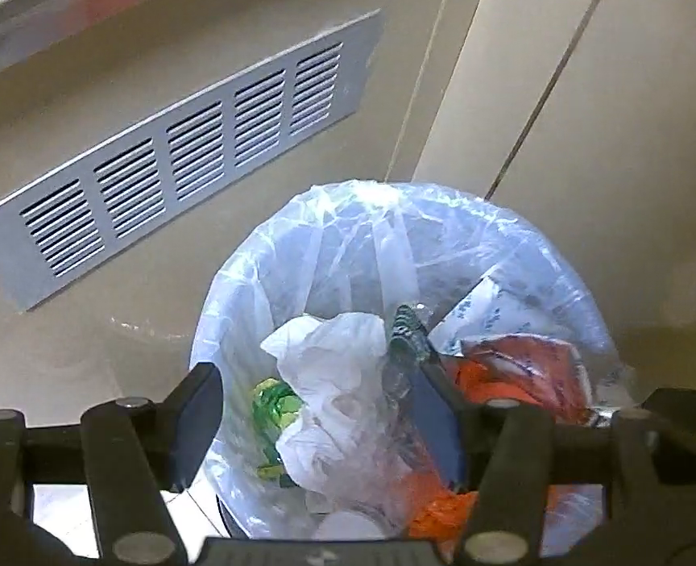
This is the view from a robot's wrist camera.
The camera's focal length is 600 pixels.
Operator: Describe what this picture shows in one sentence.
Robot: A black gripper is held over a bin lined with a clear plastic bag and containing crumpled white tissue and colourful wrappers, beside a beige surface with a slotted metal vent.
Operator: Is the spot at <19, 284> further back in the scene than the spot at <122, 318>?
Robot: No
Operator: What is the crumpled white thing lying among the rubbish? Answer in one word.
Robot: Tissue
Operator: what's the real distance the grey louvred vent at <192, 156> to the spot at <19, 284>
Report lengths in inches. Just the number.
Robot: 4.2
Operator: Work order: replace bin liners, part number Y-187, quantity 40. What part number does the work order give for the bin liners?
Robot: Y-187
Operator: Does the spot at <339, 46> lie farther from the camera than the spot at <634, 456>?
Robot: Yes
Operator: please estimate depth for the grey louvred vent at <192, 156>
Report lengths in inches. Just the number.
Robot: 11.2
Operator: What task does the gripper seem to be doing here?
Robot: Handling rubbish at a bin
